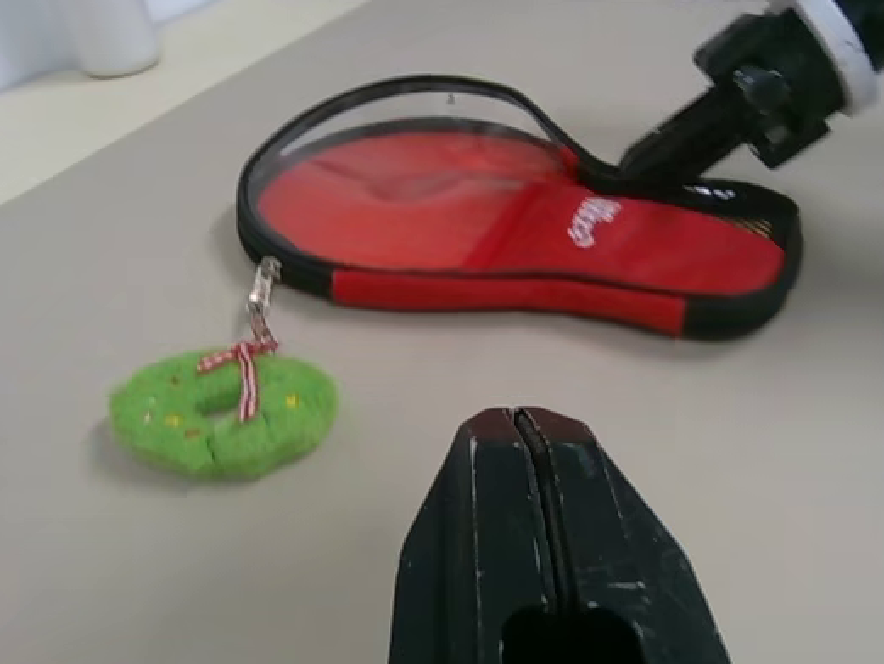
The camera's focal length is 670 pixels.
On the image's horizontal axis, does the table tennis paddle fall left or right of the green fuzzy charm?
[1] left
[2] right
2
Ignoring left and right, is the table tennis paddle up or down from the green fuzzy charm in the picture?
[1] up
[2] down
1
